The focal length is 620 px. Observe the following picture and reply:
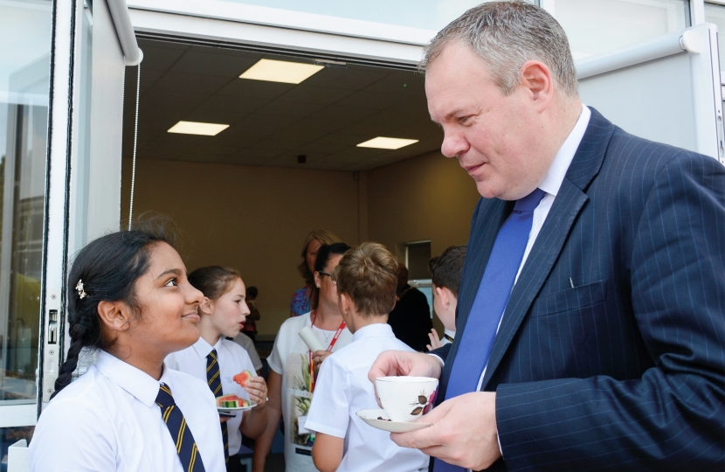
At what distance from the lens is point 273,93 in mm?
7113

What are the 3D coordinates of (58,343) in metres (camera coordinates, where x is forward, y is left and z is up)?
(1.41, 0.69, -0.25)

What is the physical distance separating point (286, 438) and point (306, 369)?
1.04ft

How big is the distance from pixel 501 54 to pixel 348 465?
1.51 m

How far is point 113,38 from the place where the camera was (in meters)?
2.11

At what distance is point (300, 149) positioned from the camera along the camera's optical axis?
32.9ft

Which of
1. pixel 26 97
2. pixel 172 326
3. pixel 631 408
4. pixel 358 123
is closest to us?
pixel 631 408

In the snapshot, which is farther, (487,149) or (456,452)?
(487,149)

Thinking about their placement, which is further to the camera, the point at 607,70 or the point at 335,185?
the point at 335,185

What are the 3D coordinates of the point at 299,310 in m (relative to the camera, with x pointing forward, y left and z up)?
(4.21, 0.43, -0.51)

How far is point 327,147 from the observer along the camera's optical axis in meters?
9.91

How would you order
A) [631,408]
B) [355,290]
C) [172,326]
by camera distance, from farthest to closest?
[355,290] > [172,326] > [631,408]

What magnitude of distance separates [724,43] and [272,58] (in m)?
3.75

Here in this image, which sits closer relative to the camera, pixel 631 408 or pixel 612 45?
pixel 631 408

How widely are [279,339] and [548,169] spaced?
221 cm

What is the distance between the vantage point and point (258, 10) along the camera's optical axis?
2.54 metres

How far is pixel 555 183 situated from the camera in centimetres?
112

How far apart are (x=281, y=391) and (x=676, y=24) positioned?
115 inches

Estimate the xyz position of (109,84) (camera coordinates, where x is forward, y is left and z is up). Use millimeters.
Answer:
(2066, 845, 506)

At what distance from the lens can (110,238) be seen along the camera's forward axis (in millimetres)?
1639

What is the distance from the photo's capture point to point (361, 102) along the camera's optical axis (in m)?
7.43

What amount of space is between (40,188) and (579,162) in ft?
5.50

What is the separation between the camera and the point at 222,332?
9.25 feet
